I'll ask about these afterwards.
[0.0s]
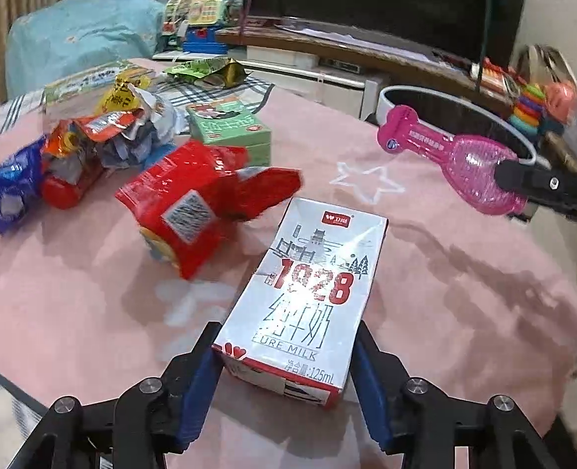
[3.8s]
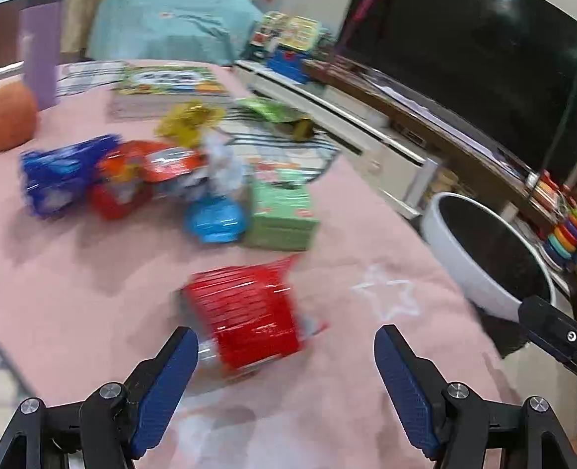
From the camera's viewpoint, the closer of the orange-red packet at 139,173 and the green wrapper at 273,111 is the orange-red packet.
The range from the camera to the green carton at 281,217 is 9 inches.
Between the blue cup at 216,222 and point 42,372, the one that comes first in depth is point 42,372.
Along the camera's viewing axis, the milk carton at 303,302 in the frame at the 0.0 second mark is 4 inches out.
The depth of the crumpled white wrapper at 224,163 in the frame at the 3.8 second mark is 8 inches.
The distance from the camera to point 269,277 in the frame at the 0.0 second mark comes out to 5 inches.
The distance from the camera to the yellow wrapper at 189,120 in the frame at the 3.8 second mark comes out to 11 inches.
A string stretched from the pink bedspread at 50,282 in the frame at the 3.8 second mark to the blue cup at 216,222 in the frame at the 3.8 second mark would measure 5 inches.
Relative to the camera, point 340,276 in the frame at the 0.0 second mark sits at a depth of 5 inches.
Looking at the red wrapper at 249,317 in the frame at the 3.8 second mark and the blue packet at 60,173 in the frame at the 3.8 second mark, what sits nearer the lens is the red wrapper.
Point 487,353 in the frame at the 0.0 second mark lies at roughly 5 inches from the camera.
